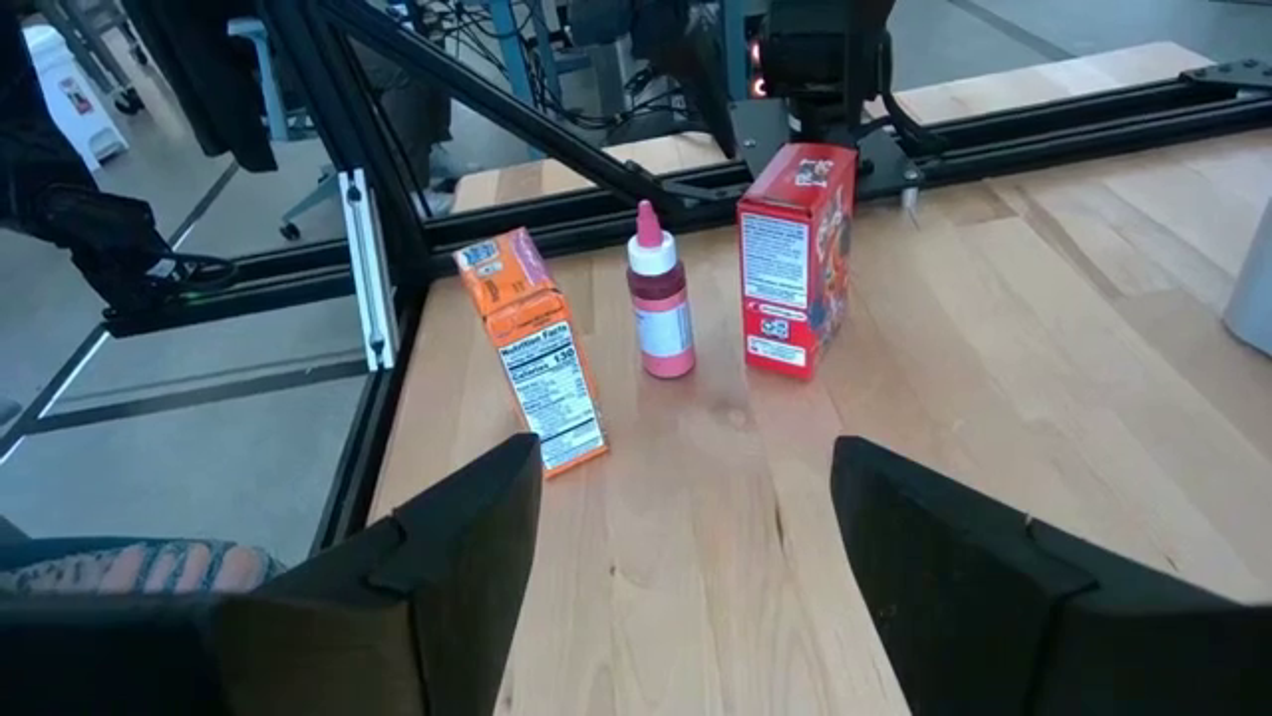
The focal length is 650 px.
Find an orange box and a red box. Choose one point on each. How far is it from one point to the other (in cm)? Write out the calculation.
Orange box: at (519, 299), depth ≈ 30.3 cm
Red box: at (797, 201), depth ≈ 32.8 cm
Gap in the image plane ≈ 14.6 cm
Depth gap = 32.8 − 30.3 = 2.5 cm
Straight-line distance = √(gap in the image plane² + depth gap²) = √(14.6² + 2.5²) = 14.8 cm
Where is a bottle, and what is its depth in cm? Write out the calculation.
Location: (656, 269)
Opposite edges: (631, 292), (686, 286)
Span in pixels = √((686 − 631)² + (292 − 286)²) = 55 px
Real span ≈ 3.3 cm
Depth = focal length × real span ÷ span in pixels = 650 × 3.3 ÷ 55 = 39.0 cm
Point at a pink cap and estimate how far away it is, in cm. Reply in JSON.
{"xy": [646, 219], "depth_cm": 35.9}
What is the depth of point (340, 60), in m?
0.442
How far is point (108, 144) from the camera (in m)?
3.293
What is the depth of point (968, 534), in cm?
7.0
